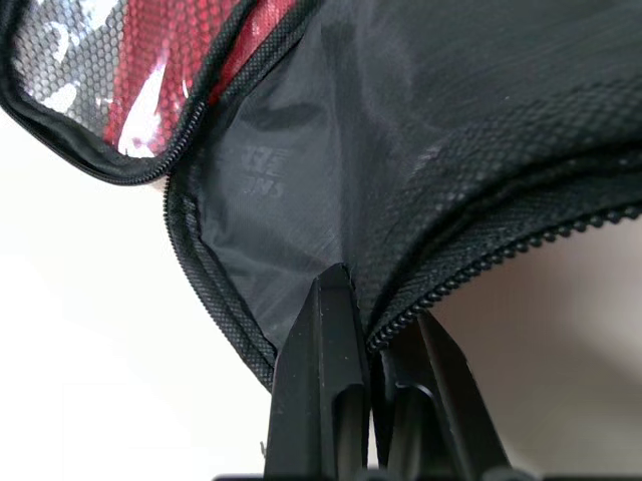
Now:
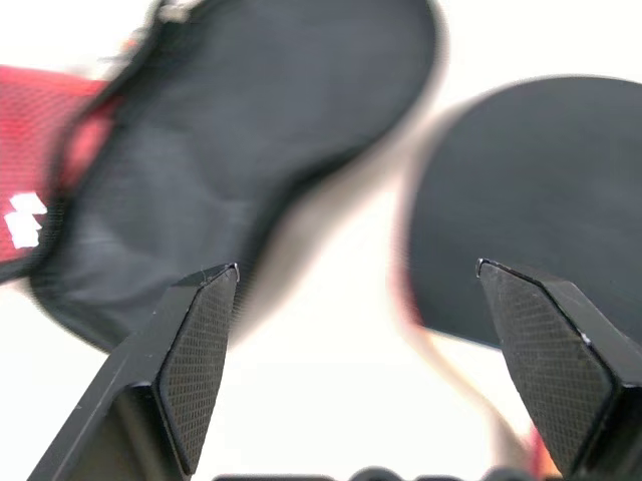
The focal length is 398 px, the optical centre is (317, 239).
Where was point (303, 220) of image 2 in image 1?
out of view
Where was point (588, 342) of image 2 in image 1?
on the gripper
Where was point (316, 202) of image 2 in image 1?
out of view
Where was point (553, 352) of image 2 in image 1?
on the gripper
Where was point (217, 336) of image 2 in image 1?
on the gripper
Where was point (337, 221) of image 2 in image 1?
out of view
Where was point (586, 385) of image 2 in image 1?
on the gripper
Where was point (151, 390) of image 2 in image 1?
on the gripper
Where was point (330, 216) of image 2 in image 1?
out of view
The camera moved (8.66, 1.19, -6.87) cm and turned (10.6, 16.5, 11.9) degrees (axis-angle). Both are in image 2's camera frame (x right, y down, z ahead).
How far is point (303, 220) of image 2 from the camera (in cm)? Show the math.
Match in image 1: out of view, so can't triangulate
Depth: about 21.3 cm
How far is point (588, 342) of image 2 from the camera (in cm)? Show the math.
Match in image 1: it moves with the camera, so can't triangulate
Depth: about 6.5 cm
